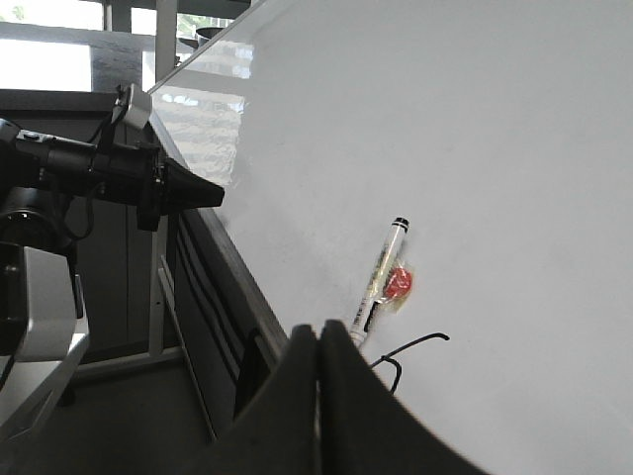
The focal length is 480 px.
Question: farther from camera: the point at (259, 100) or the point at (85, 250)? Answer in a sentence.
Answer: Between the point at (259, 100) and the point at (85, 250), the object deeper in the scene is the point at (85, 250).

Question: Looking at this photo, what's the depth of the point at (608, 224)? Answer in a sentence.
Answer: Along the camera's viewing axis, the point at (608, 224) is 0.374 m out.

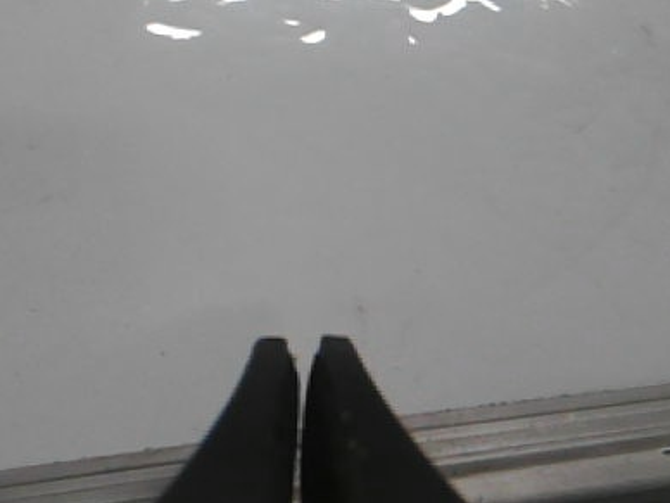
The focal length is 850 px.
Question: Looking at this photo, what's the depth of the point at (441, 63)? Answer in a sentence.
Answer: Along the camera's viewing axis, the point at (441, 63) is 0.175 m out.

